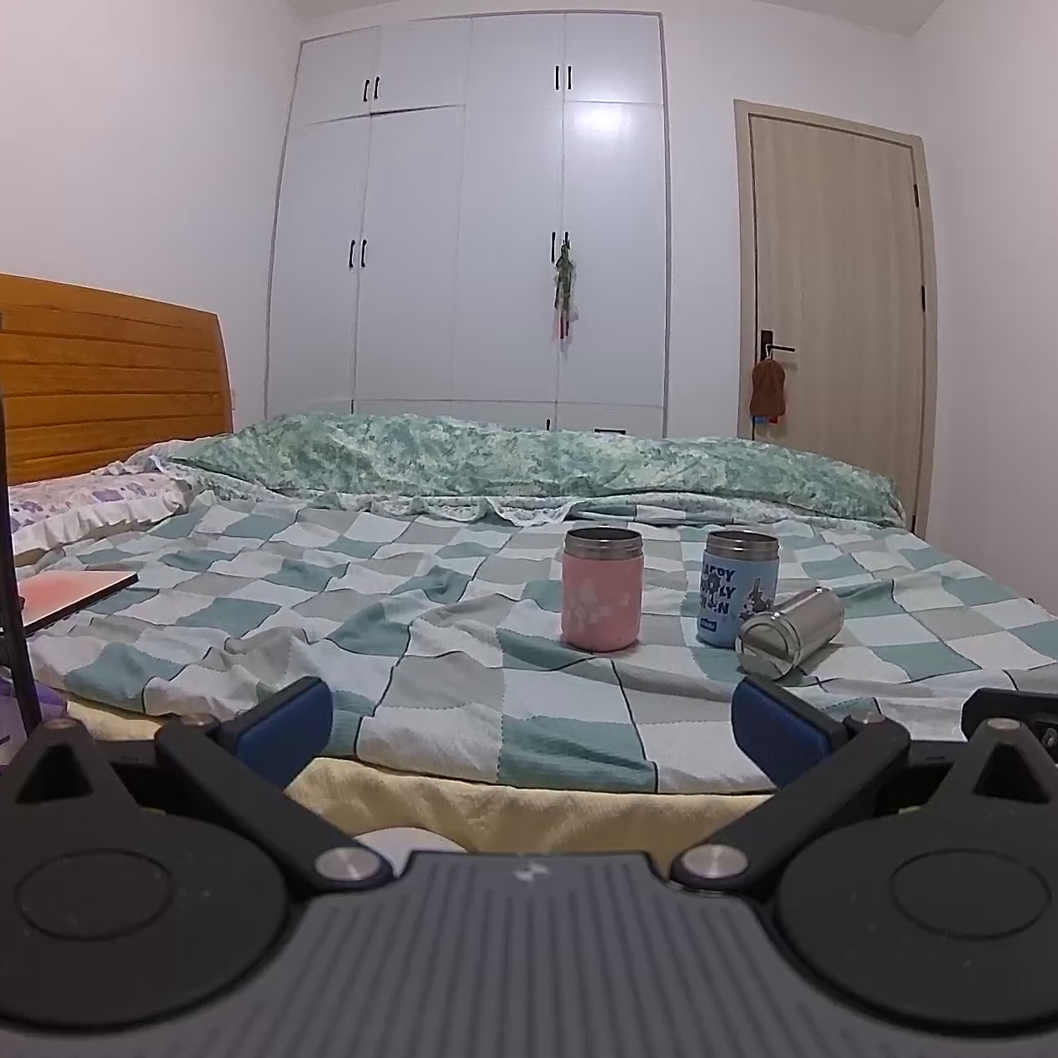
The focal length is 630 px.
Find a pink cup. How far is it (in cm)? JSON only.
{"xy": [602, 586], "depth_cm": 58.0}
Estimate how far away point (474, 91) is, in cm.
214.2
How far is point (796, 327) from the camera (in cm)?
220.7
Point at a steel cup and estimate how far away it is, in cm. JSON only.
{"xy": [791, 632], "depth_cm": 51.8}
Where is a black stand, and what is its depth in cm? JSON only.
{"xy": [0, 513], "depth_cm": 29.5}
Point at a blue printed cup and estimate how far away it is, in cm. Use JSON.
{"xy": [736, 586], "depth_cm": 58.1}
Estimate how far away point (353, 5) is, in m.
2.064
